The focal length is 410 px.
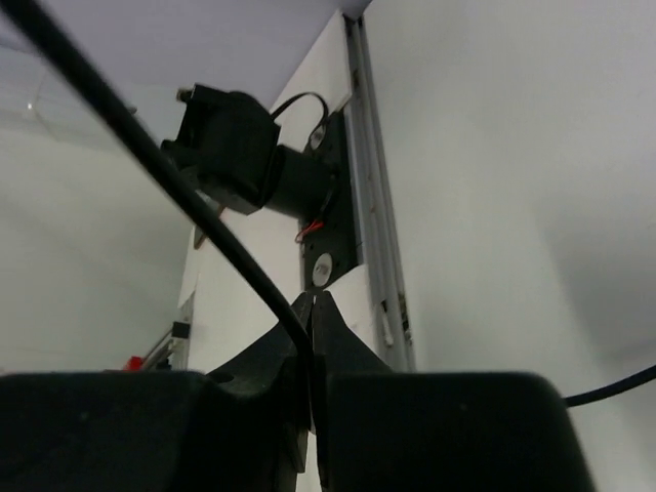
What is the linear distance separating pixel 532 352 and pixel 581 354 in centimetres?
2.2

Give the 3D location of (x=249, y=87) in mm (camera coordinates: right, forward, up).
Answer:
(-125, 625, 250)

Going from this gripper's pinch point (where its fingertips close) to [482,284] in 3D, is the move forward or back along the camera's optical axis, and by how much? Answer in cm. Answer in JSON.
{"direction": "forward", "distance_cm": 7.5}

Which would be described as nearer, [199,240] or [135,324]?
[199,240]

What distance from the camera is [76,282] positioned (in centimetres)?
104.4

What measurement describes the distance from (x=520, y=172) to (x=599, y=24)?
0.082 m

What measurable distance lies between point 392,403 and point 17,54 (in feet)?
1.265

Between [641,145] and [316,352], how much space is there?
0.174 m

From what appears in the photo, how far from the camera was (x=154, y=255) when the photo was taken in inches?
44.50

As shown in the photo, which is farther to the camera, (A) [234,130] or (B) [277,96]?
(B) [277,96]

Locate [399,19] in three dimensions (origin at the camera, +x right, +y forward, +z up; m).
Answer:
(0.067, 0.390, 0.223)

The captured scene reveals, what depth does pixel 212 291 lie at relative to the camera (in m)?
0.684

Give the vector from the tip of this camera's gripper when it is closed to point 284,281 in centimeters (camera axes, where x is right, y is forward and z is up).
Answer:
(-4.7, 31.4, -1.8)

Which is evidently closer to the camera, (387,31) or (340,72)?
(387,31)

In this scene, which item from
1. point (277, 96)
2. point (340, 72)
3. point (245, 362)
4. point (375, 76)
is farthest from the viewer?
point (277, 96)

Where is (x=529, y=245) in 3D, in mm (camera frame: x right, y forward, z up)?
(102, 206, 2)

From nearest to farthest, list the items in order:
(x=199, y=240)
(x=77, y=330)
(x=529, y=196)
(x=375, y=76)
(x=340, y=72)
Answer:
1. (x=529, y=196)
2. (x=375, y=76)
3. (x=340, y=72)
4. (x=199, y=240)
5. (x=77, y=330)

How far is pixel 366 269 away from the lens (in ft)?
1.045

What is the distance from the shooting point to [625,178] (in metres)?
0.175

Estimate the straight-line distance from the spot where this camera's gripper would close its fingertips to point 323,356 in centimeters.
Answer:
6.2

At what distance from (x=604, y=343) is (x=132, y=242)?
3.656ft

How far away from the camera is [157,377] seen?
0.034m

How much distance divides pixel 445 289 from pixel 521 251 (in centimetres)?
5.3

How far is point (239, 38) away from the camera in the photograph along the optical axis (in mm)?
558

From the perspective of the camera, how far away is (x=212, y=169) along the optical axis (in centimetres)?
31.0

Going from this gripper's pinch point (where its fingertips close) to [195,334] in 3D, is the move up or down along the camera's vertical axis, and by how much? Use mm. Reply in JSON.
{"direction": "down", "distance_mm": 130}

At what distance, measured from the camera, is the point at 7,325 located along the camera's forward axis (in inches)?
36.77
